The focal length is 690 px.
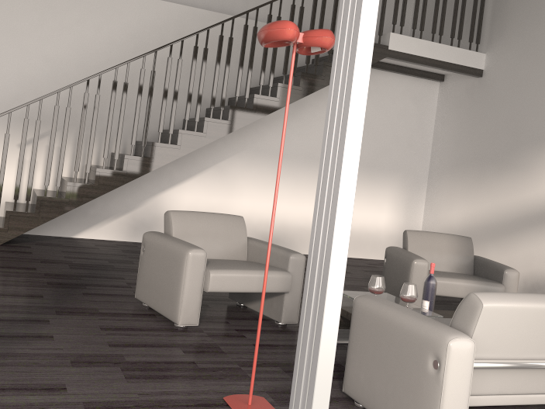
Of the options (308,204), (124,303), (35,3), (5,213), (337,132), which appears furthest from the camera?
(308,204)

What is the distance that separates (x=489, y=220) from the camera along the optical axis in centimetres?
871

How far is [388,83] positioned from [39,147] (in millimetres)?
4751

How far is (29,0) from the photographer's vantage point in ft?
25.9

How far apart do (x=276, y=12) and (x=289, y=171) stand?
2.51 m

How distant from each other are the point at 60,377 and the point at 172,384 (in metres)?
0.53

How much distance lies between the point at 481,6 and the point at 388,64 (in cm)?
148

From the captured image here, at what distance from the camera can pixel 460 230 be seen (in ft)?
30.4

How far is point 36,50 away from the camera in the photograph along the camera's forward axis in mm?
7969

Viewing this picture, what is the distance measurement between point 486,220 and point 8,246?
5.66m

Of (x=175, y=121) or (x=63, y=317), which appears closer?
(x=63, y=317)

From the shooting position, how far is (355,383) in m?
3.44

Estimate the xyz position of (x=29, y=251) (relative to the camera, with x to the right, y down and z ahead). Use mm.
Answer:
(-2396, 460, 6931)

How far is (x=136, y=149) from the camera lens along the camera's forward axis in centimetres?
841

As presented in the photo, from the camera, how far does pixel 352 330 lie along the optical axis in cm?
352

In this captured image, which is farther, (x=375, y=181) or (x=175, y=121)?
(x=375, y=181)

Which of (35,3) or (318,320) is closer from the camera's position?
(318,320)

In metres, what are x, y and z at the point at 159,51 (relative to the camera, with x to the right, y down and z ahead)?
(-1.40, -1.89, 8.47)

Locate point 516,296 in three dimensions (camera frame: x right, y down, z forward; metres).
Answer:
(1.05, 0.40, 2.95)

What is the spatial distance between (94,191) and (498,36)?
215 inches

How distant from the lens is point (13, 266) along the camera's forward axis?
6067mm

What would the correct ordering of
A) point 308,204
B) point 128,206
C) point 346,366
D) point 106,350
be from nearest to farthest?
point 346,366, point 106,350, point 128,206, point 308,204

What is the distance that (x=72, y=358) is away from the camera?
3.71 metres
